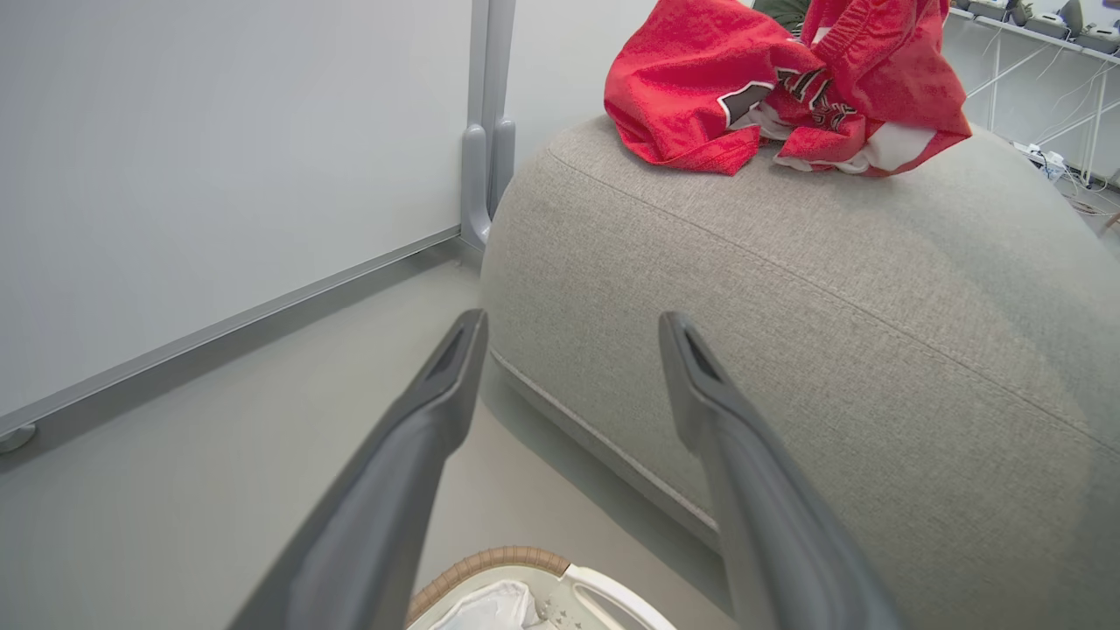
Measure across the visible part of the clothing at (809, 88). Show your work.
True span ≈ 24.7 cm
Endpoints: (605, 88), (962, 88)
Span in pixels = 962 - 605 = 357 px
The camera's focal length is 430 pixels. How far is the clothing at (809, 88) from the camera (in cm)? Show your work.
Distance from the camera = focal length * true span / span in pixels = 430 * 24.7 / 357 = 29.8 cm
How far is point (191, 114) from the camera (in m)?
0.344
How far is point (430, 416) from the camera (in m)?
0.072
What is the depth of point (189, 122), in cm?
34.6
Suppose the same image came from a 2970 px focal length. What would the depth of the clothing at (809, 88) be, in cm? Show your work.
Distance from the camera = focal length * true span / span in pixels = 2970 * 24.7 / 357 = 205.5 cm
